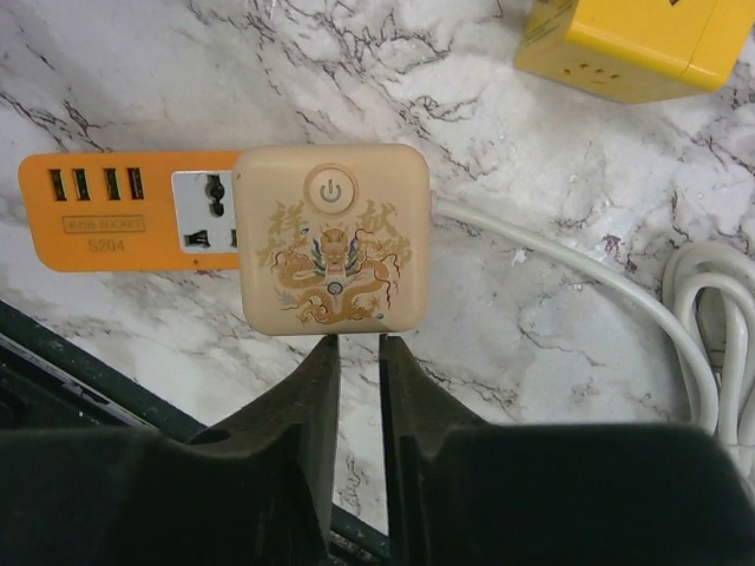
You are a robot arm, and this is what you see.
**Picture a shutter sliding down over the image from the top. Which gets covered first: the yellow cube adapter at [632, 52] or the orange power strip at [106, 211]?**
the yellow cube adapter

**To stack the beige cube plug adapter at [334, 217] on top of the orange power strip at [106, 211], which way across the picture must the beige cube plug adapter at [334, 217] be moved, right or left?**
left

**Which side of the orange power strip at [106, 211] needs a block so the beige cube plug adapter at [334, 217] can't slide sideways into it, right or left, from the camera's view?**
right

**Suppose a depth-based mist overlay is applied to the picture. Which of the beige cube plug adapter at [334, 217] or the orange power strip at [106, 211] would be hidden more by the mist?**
the orange power strip

